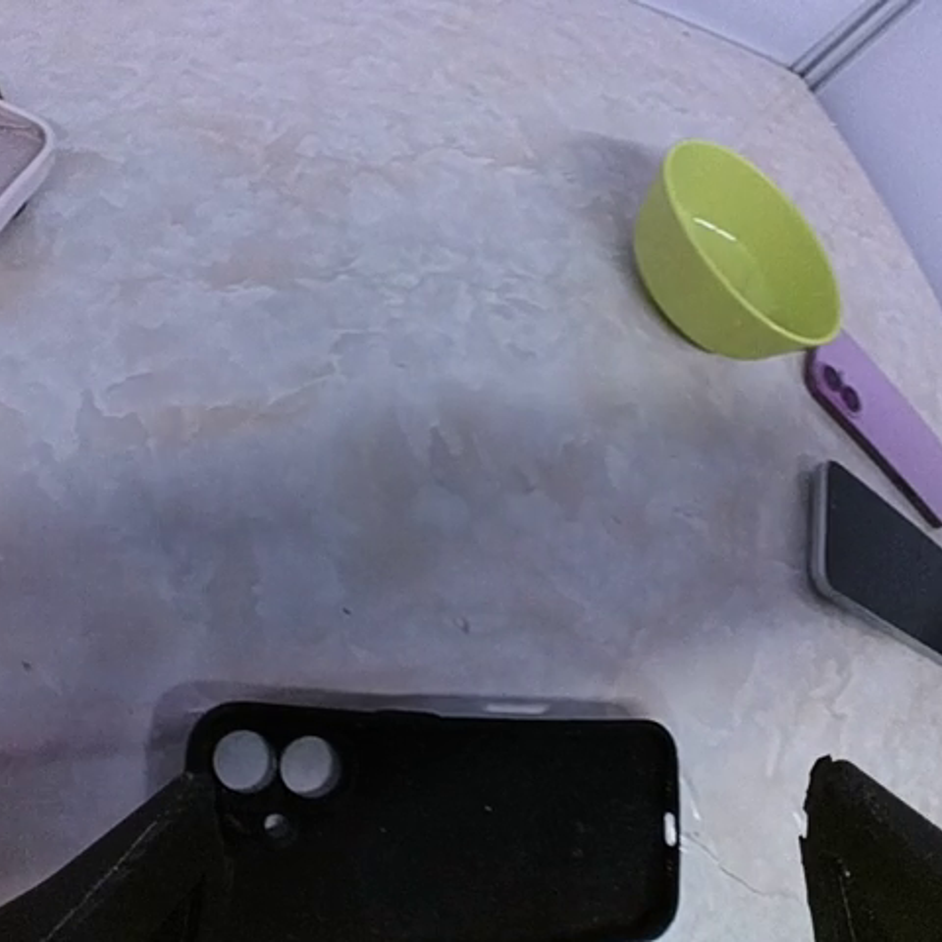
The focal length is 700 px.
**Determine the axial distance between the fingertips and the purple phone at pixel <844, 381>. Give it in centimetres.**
28.3 centimetres

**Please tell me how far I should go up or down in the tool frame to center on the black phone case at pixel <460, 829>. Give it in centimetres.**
Down 8.2 centimetres

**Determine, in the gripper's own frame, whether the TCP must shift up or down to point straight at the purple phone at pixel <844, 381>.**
Down

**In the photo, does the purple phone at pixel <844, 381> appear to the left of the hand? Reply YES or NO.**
NO

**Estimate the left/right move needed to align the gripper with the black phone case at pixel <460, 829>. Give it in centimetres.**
Left 1.4 centimetres

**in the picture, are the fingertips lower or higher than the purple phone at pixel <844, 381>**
Lower

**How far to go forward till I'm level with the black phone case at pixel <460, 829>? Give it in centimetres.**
5.4 centimetres

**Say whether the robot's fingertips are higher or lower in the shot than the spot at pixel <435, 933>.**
Higher

